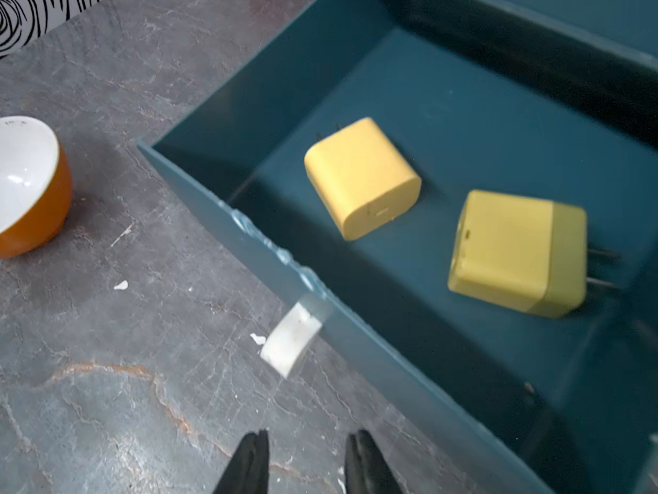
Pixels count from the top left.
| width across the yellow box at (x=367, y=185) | 4.1 cm |
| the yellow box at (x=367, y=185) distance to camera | 16.2 cm |
